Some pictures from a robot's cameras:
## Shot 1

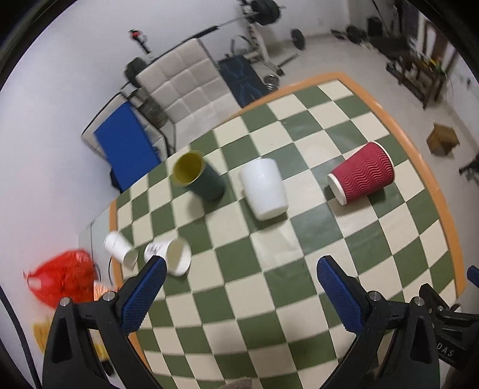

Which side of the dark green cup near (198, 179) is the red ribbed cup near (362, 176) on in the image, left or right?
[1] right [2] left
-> [1] right
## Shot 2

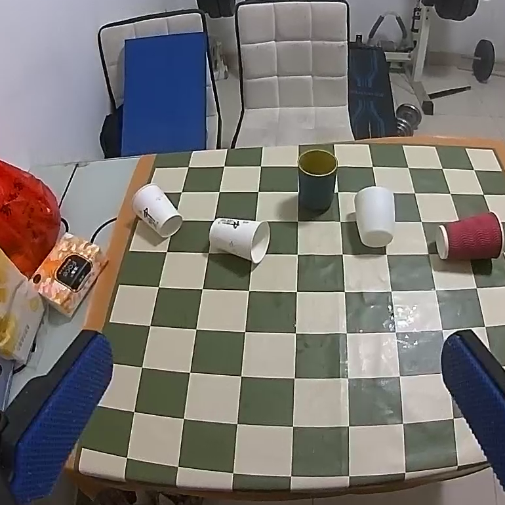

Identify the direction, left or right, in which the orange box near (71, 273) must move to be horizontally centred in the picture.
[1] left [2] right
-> [2] right
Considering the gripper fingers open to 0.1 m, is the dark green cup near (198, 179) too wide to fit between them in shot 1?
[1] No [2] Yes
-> [1] No
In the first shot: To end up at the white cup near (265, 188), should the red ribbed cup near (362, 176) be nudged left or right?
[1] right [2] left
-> [2] left
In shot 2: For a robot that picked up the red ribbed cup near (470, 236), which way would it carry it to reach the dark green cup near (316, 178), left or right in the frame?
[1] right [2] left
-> [2] left
